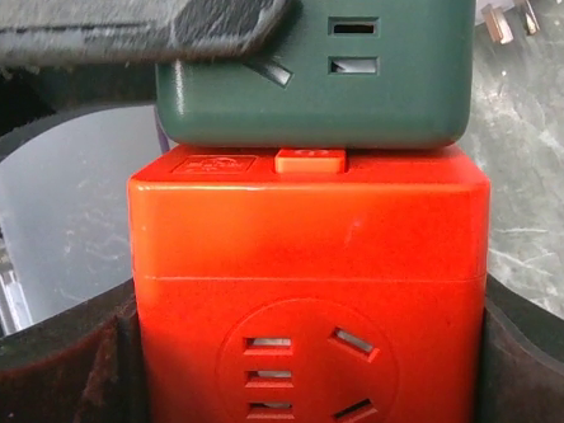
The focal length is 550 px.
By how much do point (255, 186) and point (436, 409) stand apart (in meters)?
0.05

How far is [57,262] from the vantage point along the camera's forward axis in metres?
0.60

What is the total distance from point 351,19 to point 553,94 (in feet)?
0.73

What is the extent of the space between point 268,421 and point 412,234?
4.1cm

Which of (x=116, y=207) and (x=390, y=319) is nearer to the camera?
(x=390, y=319)

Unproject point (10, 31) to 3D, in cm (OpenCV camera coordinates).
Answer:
(-3.7, -2.5, 8.0)

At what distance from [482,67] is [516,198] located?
0.07 meters

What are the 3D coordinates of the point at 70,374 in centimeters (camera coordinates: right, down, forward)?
(-2.7, 2.1, 7.5)

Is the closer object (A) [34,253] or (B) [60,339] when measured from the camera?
(B) [60,339]

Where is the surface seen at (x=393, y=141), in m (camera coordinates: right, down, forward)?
(0.019, -0.012, 0.092)

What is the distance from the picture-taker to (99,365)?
82 mm

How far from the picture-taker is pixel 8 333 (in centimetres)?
72.4

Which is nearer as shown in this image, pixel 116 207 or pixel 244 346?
pixel 244 346

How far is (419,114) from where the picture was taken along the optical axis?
3.49 inches

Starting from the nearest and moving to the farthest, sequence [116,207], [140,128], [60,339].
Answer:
[60,339] < [140,128] < [116,207]

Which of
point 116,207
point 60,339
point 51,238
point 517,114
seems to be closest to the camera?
point 60,339

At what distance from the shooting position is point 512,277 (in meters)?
0.30

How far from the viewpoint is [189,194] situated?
0.288ft

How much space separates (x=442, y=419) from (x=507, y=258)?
0.23 metres

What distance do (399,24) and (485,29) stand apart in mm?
226

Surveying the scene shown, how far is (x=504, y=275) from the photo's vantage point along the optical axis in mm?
306

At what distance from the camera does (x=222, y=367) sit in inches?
3.73

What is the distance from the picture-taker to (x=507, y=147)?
28.9cm
